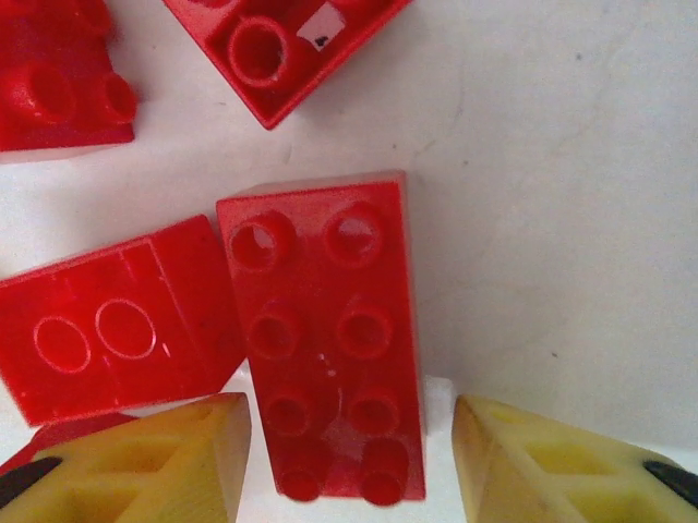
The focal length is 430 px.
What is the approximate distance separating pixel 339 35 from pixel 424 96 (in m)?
0.021

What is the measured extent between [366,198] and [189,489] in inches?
2.01

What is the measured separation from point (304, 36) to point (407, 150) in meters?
0.027

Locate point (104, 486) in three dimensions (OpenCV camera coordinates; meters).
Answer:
(-0.034, 0.031, 0.059)

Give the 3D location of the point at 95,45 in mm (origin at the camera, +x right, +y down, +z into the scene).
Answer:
(-48, -41, 81)

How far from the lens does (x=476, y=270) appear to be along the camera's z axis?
0.086m

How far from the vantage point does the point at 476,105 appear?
0.250 feet

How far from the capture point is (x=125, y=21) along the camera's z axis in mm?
83

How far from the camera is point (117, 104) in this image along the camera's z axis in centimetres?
8.2

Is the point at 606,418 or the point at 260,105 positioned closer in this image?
the point at 260,105

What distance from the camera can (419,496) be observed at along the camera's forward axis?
8.5 centimetres

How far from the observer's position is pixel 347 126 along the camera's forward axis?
0.082 meters

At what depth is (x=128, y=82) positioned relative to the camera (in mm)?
87

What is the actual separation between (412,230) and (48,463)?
0.071 meters

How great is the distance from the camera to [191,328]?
7.7cm

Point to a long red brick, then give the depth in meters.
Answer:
[327,337], 0.077 meters
